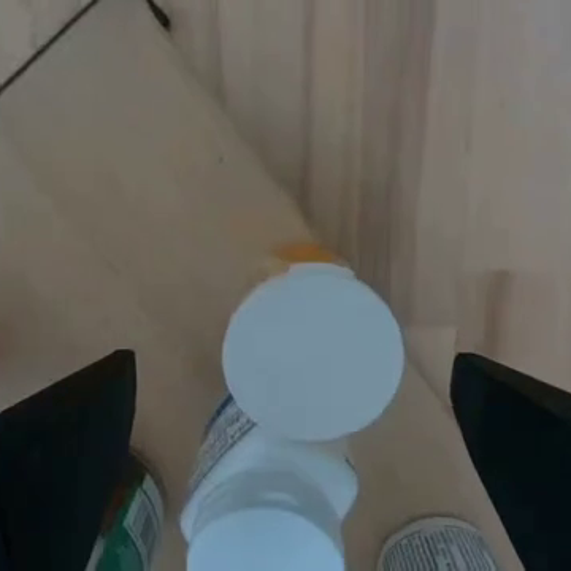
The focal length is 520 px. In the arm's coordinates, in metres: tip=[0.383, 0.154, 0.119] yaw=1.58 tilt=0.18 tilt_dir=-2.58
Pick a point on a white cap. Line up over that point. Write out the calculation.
White cap: at (313, 341)
Going straight down, the gripper lands at: (307, 354)
Offset right in the image ≈ 0.001 m
Offset up in the image ≈ 0.004 m
Image right, in the arm's axes = (cos(yaw), sin(yaw)) = (cos(1.58), sin(1.58)) = (-0.009, 1.000)
Image up, in the arm's axes = (-sin(yaw), cos(yaw)) = (-1.000, -0.009)
Move = offset right · image right + offset up · image up = 0.001 · (-0.009, 1.000) + 0.004 · (-1.000, -0.009) = (-0.004, 0.001) m
Goal = tip + move = (0.383, 0.154) + (-0.004, 0.001) = (0.379, 0.155) m
Length of the move = √((-0.004)² + 0.001²) = 0.004 m
Already lined up (within 0.02 m)? 0.004 < 0.02, so yes
